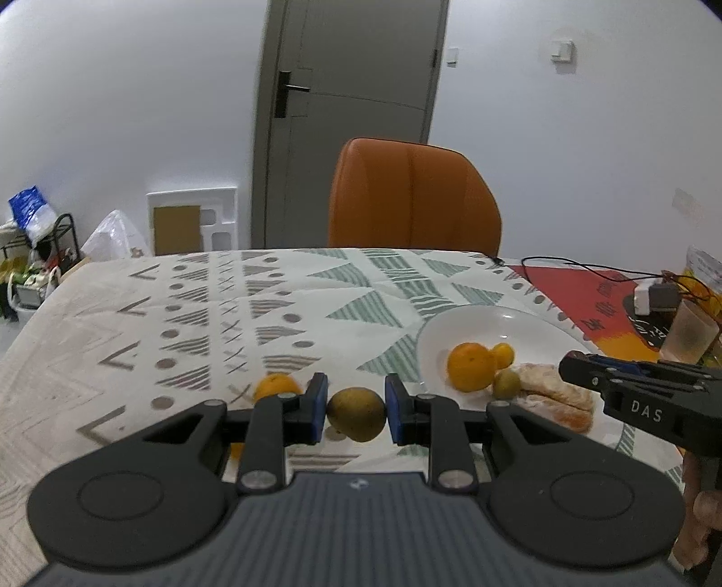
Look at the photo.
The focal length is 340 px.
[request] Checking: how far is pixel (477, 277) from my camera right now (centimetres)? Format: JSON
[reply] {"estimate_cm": 47.9}
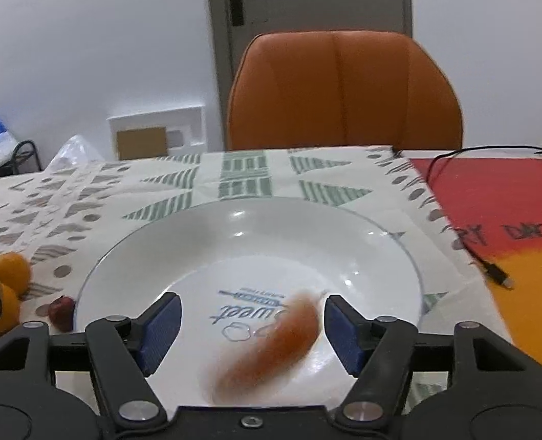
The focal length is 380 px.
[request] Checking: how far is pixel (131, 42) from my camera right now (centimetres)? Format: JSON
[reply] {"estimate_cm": 150.4}
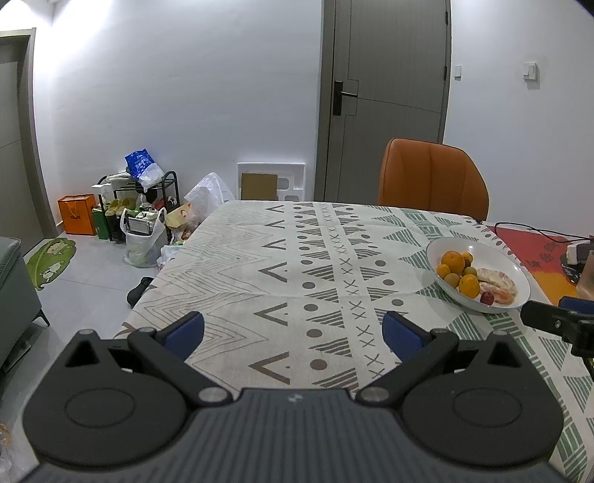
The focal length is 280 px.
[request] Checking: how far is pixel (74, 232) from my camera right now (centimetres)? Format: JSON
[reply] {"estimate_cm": 194.8}
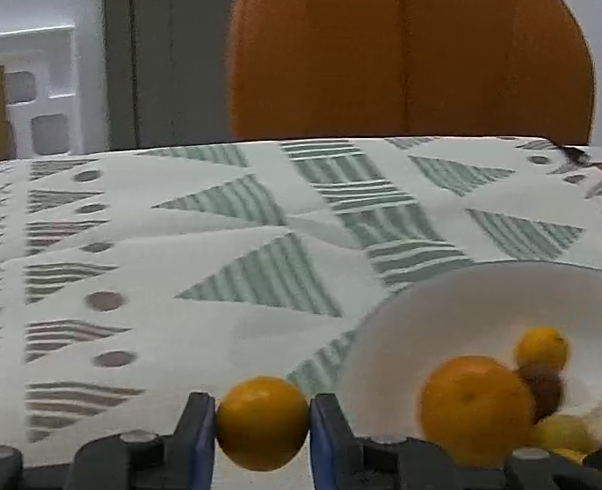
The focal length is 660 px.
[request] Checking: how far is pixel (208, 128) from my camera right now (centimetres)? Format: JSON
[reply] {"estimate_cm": 172.0}
